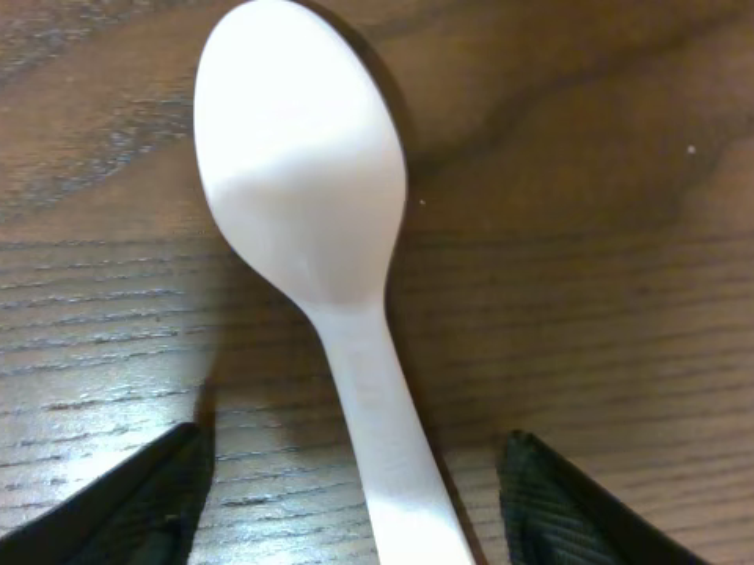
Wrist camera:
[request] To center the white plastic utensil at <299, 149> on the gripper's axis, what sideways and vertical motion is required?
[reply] Left 0.009 metres; up 0.056 metres
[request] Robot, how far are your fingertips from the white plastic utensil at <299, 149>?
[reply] Approximately 0.058 metres
